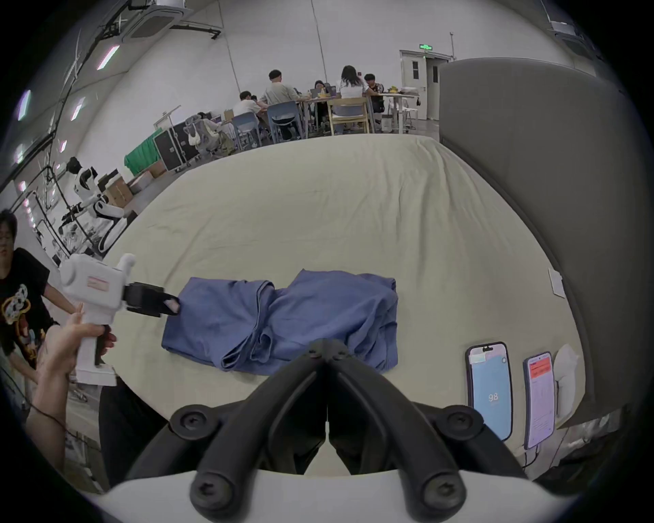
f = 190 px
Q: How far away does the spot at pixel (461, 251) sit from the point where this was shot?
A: 347 mm
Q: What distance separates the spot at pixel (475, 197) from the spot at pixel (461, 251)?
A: 272 mm
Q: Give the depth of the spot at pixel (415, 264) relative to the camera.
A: 344 mm
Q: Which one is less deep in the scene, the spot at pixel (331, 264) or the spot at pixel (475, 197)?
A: the spot at pixel (331, 264)
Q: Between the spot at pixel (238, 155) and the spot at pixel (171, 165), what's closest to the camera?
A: the spot at pixel (238, 155)
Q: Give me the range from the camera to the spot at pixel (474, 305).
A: 267 mm
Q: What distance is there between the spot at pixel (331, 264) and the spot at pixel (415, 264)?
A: 162 mm
